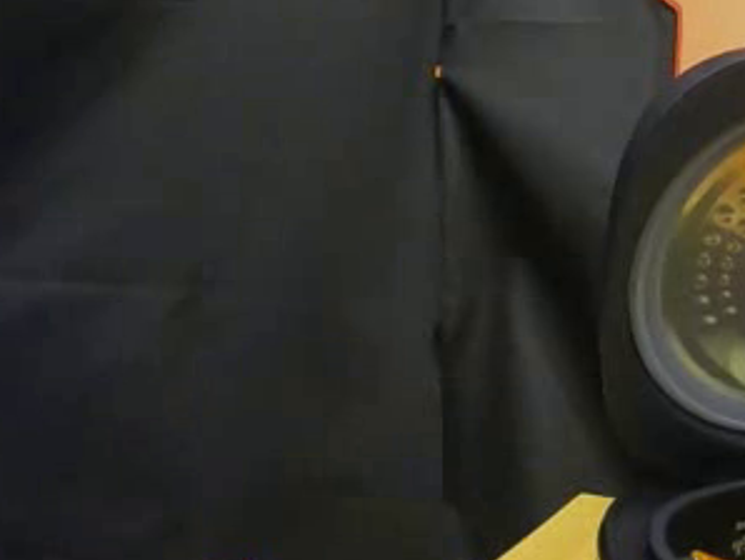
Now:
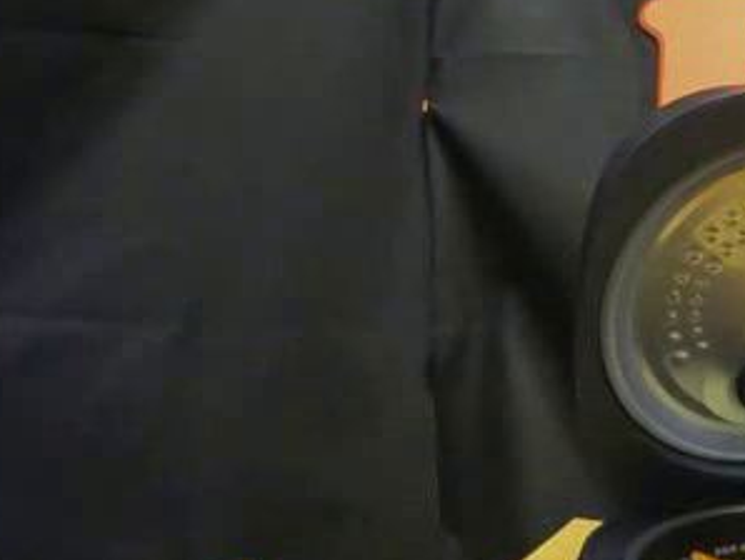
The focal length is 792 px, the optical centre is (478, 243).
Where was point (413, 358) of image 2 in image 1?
[419, 329]
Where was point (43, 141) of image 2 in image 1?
[50, 100]
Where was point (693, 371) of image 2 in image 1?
[720, 337]
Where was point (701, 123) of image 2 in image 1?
[733, 83]
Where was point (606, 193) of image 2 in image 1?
[634, 156]
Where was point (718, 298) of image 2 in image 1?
out of view
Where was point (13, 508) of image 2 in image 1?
[9, 475]
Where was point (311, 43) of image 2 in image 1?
[324, 8]
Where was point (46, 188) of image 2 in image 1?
[51, 148]
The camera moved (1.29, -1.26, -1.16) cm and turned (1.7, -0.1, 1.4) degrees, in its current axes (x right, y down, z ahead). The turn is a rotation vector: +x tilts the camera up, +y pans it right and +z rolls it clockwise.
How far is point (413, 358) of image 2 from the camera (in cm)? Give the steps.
Match in image 1: (419, 329)
Lens distortion: too large to triangulate
Depth ≈ 94.4 cm
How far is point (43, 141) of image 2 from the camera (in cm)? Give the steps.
Match in image 1: (50, 100)
Lens distortion: too large to triangulate
Depth ≈ 70.2 cm
